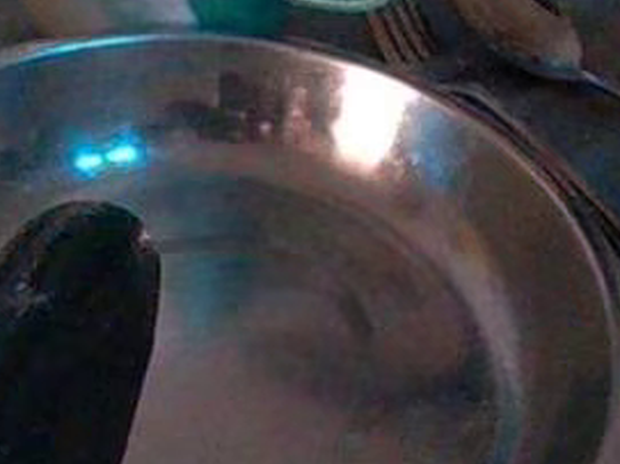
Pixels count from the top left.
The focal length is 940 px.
**How far apart, point to point, are the surface at (319, 284) and the fork @ (408, 33)? No need to be exact. Write numbers in words.**
Eleven centimetres.

**does the camera sit more than 20 centimetres from the fork @ (408, 33)
Reply YES or NO.**
YES.

**Give me the range from the camera to the surface at (319, 284). No need to be exact. Write numbers in words.**
Twenty-one centimetres.

**From where this photo was taken, how far away is the surface at (557, 122)? No need to be exact. Write numbers in words.**
Twenty-six centimetres.

**I'd like to know the distance between the surface at (557, 122) and the surface at (497, 334). No need to be exact. Write numbers in words.**
Nine centimetres.

